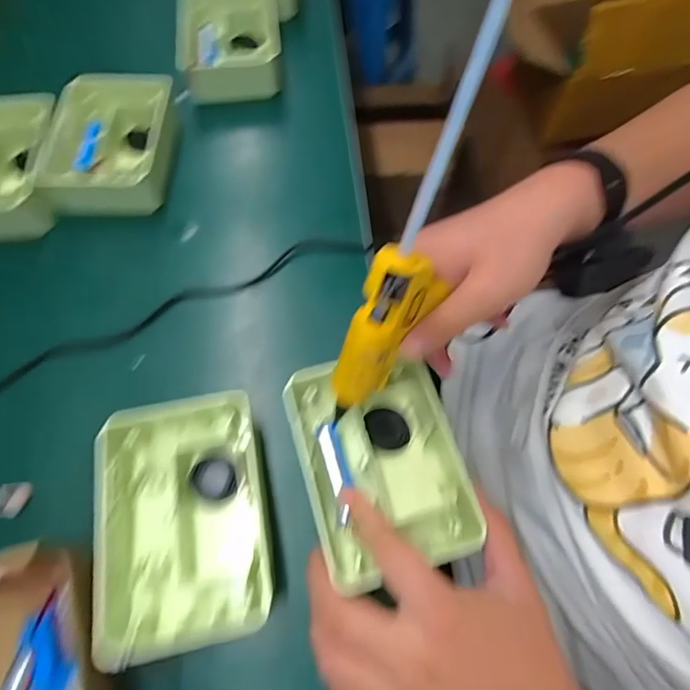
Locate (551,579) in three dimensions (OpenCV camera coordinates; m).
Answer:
(0.149, 0.168, 0.363)

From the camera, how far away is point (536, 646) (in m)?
0.288

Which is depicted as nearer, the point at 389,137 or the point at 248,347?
the point at 248,347

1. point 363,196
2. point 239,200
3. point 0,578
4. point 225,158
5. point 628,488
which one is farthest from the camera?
point 363,196

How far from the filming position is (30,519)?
1.132 feet

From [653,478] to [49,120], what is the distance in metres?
0.609

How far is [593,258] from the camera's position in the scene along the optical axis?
0.334 meters

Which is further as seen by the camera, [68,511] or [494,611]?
[68,511]

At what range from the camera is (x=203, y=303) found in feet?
1.344

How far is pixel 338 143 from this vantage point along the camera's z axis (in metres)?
0.944

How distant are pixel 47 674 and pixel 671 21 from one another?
108.7 cm

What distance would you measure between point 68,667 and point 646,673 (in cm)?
37.3

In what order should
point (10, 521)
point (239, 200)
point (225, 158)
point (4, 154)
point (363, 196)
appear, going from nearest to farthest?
point (10, 521), point (4, 154), point (225, 158), point (239, 200), point (363, 196)

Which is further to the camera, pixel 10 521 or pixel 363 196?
pixel 363 196

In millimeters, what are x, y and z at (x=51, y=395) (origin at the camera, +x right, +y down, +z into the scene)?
(-239, 39, 367)

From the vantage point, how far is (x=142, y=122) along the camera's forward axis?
47.2cm

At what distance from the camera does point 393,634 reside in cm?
27.9

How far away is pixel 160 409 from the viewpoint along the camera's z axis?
33.2 cm

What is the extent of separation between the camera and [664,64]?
0.768 meters

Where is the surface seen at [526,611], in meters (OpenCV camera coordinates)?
(0.106, 0.155, 0.296)

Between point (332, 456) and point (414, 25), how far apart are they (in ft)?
4.411

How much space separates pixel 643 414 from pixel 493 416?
0.468ft

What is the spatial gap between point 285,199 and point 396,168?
0.274 metres
